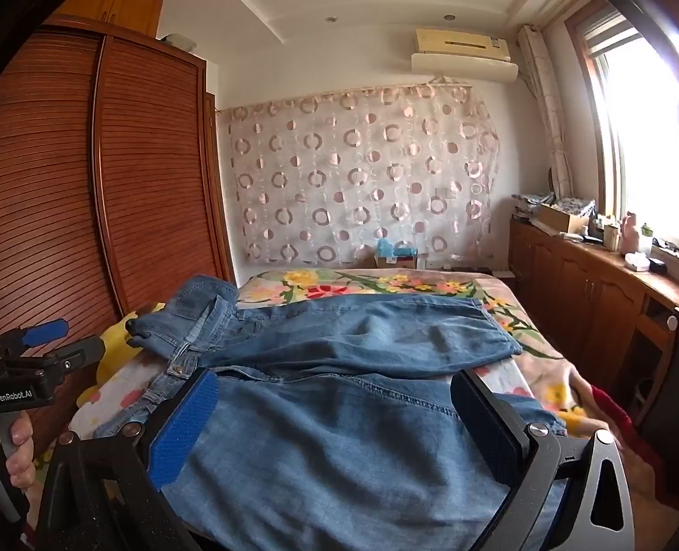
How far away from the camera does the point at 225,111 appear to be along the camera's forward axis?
2.165 m

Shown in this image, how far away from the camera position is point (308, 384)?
0.835 ft

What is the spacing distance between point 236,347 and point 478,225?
2158 millimetres

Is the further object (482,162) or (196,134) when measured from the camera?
(482,162)

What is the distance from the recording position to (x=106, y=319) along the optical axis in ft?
2.572

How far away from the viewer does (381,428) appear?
0.198 m

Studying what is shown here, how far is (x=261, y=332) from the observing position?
364mm

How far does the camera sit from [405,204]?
85.49 inches

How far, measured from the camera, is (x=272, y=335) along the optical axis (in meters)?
0.346

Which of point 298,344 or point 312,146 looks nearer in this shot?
point 298,344

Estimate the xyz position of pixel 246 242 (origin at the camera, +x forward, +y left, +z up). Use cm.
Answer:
(252.8, 83.9, 31.1)

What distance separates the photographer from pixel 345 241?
2341mm

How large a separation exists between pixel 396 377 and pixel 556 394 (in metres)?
0.475

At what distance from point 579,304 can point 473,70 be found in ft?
5.938

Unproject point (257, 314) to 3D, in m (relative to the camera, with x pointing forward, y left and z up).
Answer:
(0.433, 0.127, -0.059)

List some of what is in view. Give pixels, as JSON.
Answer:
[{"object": "pants", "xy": [337, 345]}]

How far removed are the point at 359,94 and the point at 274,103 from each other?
0.707 metres
